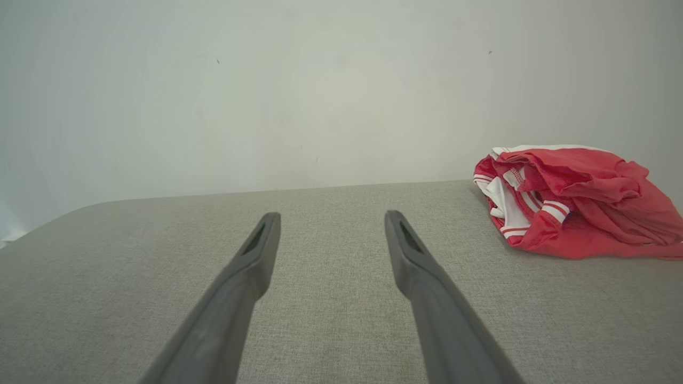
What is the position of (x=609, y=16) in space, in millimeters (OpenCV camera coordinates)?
(504, -366, 448)

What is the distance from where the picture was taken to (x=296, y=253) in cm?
29.9

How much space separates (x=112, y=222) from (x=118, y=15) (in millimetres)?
473

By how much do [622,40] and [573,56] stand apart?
0.092 meters

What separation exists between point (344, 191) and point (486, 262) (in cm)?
25.3

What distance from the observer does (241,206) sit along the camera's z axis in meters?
0.432

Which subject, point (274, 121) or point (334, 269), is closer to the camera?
point (334, 269)

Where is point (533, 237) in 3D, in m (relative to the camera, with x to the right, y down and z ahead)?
(0.188, 0.024, 0.250)

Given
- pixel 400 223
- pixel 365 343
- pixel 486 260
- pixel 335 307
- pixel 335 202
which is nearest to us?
pixel 400 223

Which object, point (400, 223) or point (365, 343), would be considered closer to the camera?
point (400, 223)

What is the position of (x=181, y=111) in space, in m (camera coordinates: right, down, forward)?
(-0.387, -0.246, 0.625)

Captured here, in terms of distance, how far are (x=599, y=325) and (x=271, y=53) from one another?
657 mm

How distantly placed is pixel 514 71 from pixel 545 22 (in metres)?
0.094

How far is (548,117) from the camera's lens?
0.544 m

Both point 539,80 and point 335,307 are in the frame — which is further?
point 539,80

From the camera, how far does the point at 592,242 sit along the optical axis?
0.255 m

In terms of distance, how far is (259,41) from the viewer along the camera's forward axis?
54.1 cm

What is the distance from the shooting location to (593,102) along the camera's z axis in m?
0.519

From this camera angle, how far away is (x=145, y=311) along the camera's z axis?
0.250 meters

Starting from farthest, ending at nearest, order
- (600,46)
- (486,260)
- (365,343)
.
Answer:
(600,46)
(486,260)
(365,343)

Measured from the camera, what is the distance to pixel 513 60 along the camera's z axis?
505mm

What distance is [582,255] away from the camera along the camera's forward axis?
25.1 cm

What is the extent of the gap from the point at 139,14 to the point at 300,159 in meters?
0.464
